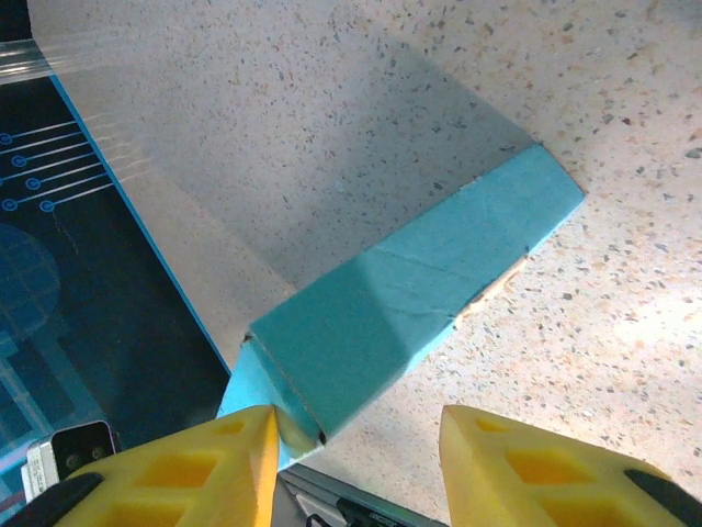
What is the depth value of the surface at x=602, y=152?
14.4 cm
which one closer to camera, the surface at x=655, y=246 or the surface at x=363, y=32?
The surface at x=655, y=246
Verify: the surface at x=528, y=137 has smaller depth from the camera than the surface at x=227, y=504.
No
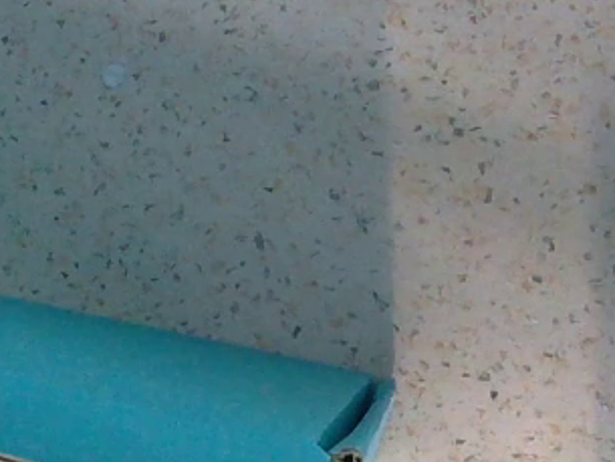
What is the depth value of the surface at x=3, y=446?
10.7 cm
